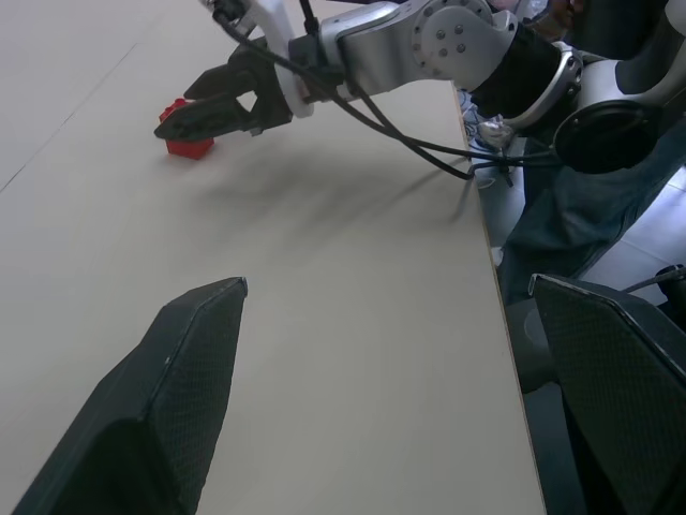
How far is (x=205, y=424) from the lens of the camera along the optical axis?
73 millimetres

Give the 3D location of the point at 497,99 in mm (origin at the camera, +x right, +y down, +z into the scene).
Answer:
(109, -113, 295)

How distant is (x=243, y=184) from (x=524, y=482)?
0.272 metres

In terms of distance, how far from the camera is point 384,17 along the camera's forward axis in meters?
0.269

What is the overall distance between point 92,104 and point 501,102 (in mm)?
368

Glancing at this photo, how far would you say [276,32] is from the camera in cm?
26.9

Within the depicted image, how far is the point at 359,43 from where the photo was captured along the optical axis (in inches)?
10.77

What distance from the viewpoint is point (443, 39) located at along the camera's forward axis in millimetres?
267

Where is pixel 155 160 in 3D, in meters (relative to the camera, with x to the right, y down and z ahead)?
(-0.156, -0.083, 0.351)

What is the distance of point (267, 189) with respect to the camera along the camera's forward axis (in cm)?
33.2

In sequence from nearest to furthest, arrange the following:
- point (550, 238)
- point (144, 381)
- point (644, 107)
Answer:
point (144, 381) → point (644, 107) → point (550, 238)

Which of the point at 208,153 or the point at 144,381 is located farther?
the point at 208,153

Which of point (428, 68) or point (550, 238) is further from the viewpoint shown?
point (550, 238)

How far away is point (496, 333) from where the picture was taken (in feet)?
0.868

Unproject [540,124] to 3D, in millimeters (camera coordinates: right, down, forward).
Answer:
(140, -96, 298)

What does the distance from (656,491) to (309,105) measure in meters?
0.290

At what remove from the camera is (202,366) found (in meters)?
0.072

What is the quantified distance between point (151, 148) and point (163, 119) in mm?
43

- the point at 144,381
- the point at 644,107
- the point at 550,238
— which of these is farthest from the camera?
the point at 550,238

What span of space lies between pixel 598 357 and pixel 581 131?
0.813 feet

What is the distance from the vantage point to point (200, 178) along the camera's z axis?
1.110 feet

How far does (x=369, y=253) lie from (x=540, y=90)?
16.2 centimetres
